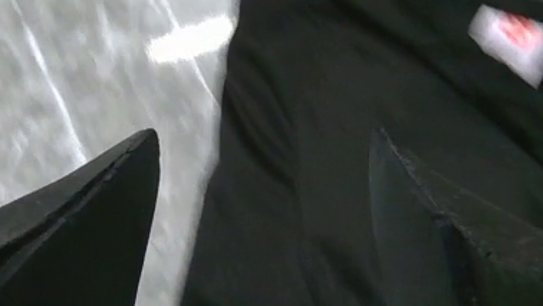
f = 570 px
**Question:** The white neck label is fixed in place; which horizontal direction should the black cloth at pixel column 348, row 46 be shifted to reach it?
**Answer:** right

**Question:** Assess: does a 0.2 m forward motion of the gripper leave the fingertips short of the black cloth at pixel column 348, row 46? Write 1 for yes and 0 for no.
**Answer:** 0

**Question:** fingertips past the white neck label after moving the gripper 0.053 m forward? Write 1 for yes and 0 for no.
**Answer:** 0

